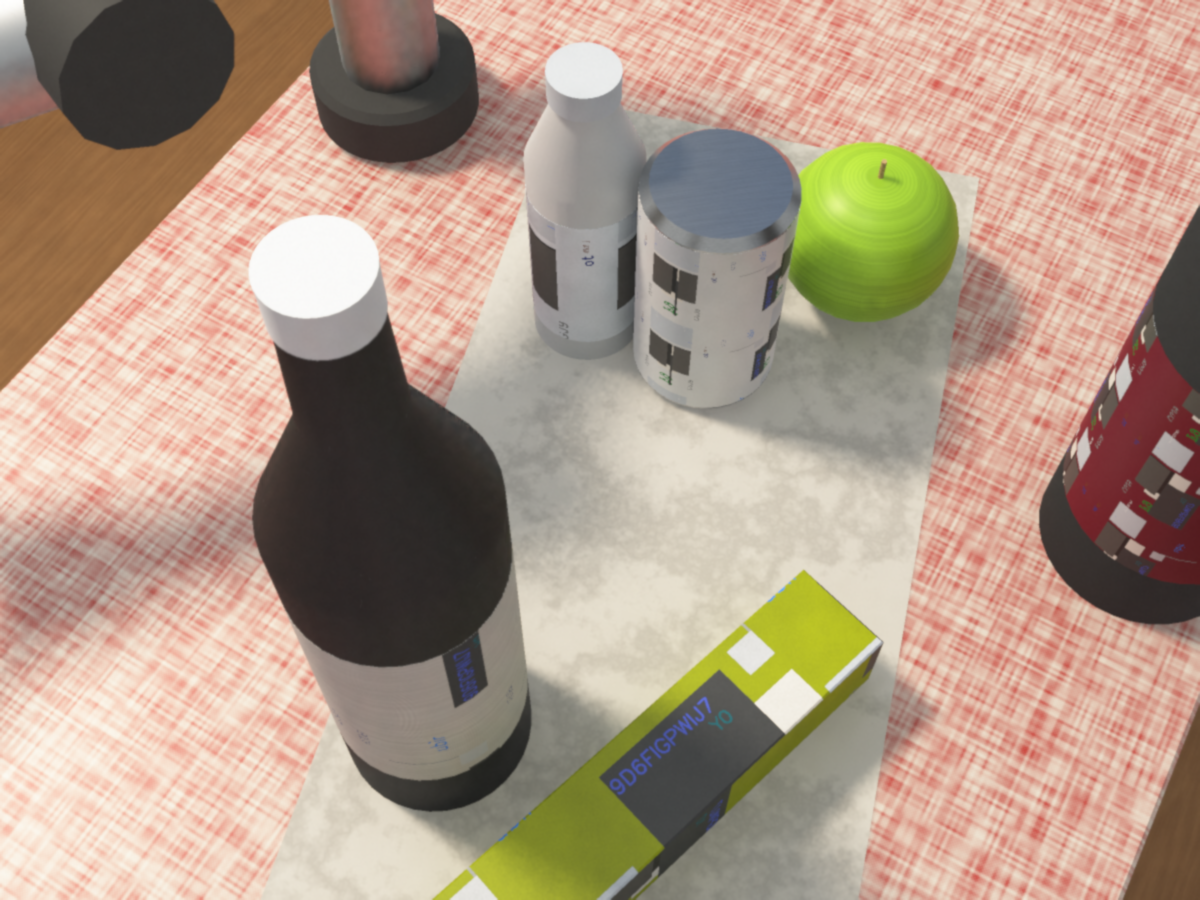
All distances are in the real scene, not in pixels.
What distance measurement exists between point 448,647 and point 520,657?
3.07 inches

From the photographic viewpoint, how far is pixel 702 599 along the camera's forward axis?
622 millimetres

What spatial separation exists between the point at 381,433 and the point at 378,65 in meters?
0.39

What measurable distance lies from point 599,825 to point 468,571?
0.16 m

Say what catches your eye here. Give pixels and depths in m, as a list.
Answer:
- can (712, 264): 0.575 m

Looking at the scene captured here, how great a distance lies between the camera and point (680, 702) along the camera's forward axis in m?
0.56

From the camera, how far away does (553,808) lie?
21.07 inches

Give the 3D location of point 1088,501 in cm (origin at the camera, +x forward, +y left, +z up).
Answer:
(58.3, -19.7, -2.1)

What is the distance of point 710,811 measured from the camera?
1.789ft

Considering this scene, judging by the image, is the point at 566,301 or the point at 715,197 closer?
the point at 715,197

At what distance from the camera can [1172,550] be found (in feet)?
1.85

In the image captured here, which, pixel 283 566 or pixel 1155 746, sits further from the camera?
pixel 1155 746

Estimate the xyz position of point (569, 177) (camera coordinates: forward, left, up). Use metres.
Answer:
(0.583, 0.012, 0.110)

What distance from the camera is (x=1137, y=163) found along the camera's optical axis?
749mm

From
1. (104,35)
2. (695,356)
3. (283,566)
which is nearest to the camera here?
(283,566)

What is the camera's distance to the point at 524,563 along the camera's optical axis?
2.070 ft

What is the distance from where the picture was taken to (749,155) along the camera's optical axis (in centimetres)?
59.0

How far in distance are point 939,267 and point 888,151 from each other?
57 millimetres
